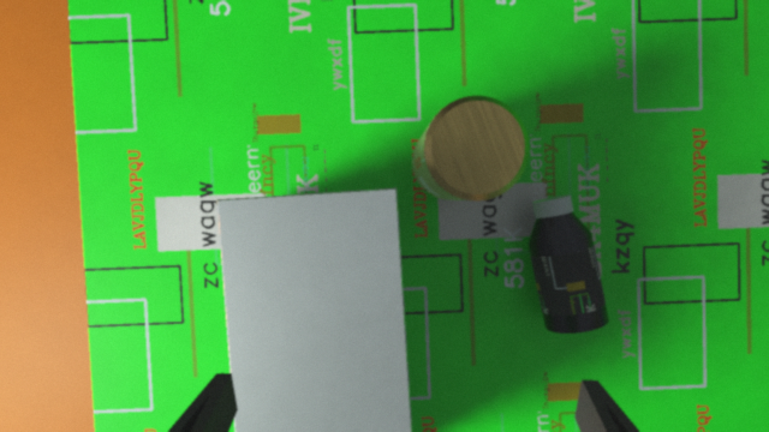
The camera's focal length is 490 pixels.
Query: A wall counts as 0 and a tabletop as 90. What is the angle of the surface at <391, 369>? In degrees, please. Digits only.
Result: 90
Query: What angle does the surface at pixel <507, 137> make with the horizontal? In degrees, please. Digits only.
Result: 0
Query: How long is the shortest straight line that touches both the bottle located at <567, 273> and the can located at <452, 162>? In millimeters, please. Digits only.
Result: 41
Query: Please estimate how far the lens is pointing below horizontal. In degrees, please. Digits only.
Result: 88
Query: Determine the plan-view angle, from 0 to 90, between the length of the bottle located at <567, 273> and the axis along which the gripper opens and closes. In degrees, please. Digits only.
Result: 78
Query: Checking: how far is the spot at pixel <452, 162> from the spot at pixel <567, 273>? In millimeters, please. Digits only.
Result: 148
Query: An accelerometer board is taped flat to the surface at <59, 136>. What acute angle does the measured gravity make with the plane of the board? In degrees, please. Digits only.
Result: 90
